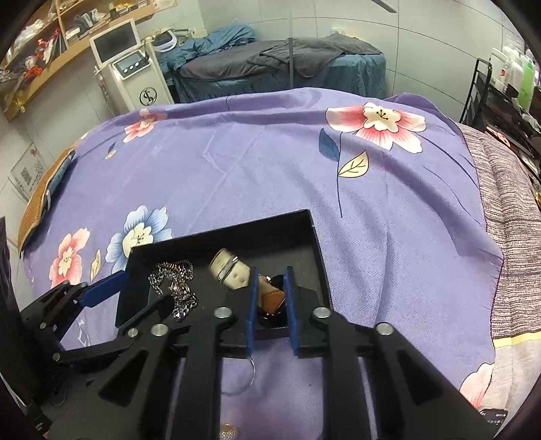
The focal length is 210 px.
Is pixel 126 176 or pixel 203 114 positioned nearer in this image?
pixel 126 176

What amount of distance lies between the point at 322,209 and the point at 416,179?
0.12 meters

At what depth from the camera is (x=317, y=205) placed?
21.8cm

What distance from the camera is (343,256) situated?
0.18 m

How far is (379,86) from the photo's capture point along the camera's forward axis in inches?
29.15

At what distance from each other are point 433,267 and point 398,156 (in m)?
0.14

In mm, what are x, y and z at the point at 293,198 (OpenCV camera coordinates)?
(27, -24, 234)

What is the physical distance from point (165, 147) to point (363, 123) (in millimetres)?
386

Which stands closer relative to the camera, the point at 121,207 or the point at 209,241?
the point at 209,241

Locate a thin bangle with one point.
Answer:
[243, 376]

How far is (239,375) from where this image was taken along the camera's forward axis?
134 mm

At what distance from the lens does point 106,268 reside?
9.14 inches

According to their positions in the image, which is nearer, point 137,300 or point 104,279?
point 104,279

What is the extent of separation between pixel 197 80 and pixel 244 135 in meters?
1.22

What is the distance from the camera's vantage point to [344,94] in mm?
328

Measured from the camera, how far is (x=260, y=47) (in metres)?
1.03

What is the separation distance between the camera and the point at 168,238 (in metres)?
0.24

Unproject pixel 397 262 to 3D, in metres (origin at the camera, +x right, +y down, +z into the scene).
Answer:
(0.110, 0.037, 0.152)
